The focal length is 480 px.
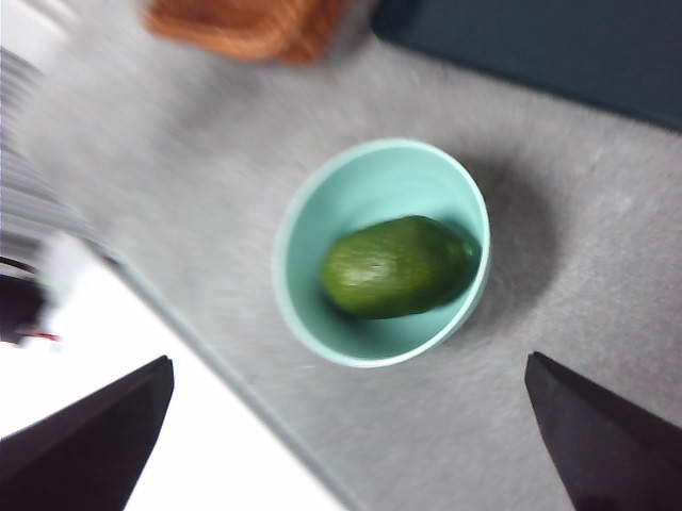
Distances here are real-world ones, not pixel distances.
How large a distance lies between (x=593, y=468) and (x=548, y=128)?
22.3 centimetres

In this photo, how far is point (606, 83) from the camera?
261 millimetres

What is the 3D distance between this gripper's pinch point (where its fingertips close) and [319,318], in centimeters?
14.5

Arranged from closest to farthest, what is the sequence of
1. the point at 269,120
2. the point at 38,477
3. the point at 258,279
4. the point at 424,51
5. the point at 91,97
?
the point at 38,477 < the point at 424,51 < the point at 258,279 < the point at 269,120 < the point at 91,97

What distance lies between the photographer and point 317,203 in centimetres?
28.0

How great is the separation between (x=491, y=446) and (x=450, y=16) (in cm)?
27.1

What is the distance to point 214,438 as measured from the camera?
1.102 feet

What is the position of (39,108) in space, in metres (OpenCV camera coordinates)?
(-0.386, -0.182, 0.601)

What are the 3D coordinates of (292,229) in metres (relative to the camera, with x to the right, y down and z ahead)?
(-0.033, -0.014, 0.276)

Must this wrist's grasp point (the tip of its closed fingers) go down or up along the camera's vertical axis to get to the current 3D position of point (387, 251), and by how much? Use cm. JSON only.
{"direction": "up", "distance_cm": 3.1}

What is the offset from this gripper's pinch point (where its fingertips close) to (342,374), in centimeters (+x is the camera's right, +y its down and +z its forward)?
(-0.5, 4.6, 17.7)

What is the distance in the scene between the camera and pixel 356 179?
27.9 cm

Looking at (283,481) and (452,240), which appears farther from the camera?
(283,481)

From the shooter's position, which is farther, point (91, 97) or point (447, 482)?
point (91, 97)

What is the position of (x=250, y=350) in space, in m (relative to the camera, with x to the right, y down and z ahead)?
(-0.069, 0.068, 0.339)

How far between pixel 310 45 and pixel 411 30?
0.07 meters

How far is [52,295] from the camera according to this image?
47.1cm

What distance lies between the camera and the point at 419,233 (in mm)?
257

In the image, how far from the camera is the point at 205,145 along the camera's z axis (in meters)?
0.42

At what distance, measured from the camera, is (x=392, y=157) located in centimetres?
26.5

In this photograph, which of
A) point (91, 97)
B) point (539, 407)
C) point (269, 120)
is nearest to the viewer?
point (539, 407)

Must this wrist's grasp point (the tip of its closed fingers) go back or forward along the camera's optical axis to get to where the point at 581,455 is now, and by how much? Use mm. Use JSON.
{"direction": "back", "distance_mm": 25}

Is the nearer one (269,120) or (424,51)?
(424,51)

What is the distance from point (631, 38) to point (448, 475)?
25.5 cm

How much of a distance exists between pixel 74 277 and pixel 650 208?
472mm

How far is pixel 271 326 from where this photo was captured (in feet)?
1.10

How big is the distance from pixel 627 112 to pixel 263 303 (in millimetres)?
252
